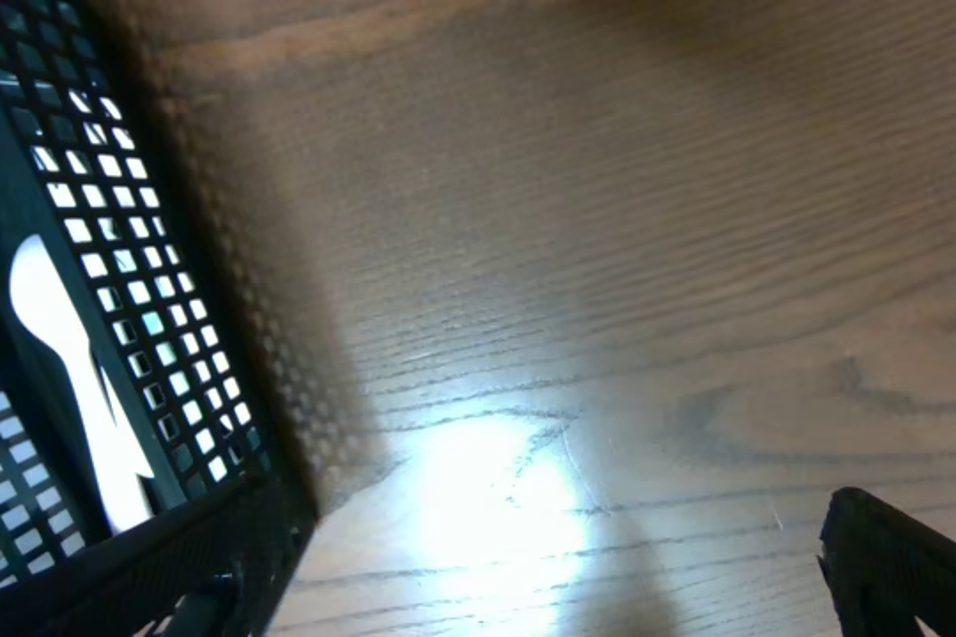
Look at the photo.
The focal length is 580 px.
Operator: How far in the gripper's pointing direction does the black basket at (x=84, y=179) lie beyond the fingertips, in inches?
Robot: Looks like 5 inches.
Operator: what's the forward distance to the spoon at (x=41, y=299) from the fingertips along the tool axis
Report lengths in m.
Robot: It's 0.16 meters.
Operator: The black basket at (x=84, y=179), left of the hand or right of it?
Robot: Left!
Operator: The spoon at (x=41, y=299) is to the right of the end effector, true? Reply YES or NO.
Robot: NO.
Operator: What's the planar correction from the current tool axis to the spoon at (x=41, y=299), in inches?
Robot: The gripper should go 9 inches to the left and 1 inch down.
